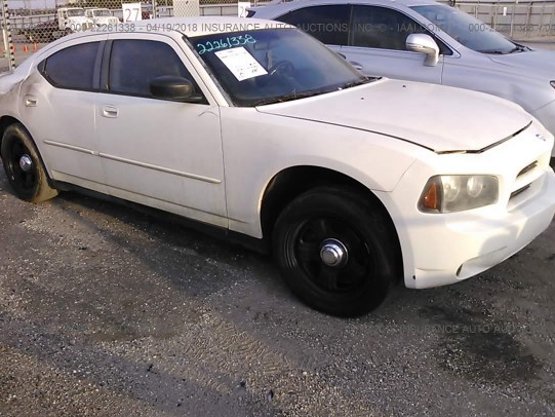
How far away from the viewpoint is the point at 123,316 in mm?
3281

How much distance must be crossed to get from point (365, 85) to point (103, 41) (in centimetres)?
203

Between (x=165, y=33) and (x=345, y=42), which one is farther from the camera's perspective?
(x=345, y=42)

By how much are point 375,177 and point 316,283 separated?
31.6 inches

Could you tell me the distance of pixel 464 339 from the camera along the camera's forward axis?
3.03m

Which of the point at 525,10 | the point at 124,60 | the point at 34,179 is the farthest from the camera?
the point at 525,10

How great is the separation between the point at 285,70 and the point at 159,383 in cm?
223

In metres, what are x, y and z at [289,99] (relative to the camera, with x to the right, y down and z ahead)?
(0.08, -0.70, 3.52)

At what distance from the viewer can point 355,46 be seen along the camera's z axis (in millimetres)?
6283

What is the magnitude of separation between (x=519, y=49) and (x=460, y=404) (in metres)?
4.88

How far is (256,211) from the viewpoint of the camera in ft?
11.1

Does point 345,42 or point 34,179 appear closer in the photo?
point 34,179

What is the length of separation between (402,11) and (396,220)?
12.7 ft

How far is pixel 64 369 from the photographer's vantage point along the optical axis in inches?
110

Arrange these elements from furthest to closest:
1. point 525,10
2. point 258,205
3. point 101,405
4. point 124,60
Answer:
point 525,10, point 124,60, point 258,205, point 101,405

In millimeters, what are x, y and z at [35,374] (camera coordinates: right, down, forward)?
(-1225, 838, 2762)

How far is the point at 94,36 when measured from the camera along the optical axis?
169 inches

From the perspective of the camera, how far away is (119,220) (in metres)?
4.76

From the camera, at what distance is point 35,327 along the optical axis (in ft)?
10.4

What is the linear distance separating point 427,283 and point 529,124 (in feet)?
4.34

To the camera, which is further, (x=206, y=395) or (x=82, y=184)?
(x=82, y=184)

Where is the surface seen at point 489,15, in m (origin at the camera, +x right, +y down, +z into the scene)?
(11.37, -10.31, 29.93)

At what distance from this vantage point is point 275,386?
2680 millimetres
